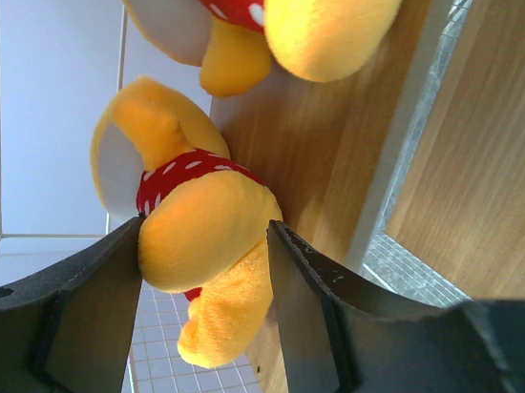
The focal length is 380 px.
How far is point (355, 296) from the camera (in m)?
0.074
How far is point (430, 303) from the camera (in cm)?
38.4
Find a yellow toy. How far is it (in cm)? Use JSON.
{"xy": [207, 208], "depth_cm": 13.5}
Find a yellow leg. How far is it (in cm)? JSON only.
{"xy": [237, 61], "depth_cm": 16.2}
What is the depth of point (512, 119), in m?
0.305
